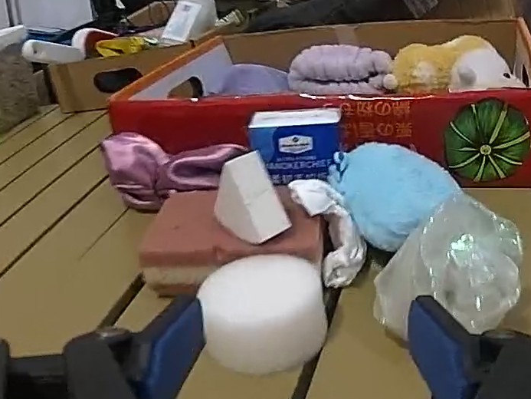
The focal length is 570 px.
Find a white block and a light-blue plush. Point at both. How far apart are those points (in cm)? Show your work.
White block: pixel (251, 212), depth ≈ 27.8 cm
Light-blue plush: pixel (391, 188), depth ≈ 28.9 cm
Offset across the image ≈ 7.1 cm
Depth offset = 28.9 - 27.8 = 1.1 cm
Total distance = √(offset across the image² + depth offset²) = √(7.1² + 1.1²) = 7.2 cm
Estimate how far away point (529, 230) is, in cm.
31.2
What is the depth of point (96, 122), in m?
0.63
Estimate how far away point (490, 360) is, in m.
0.09
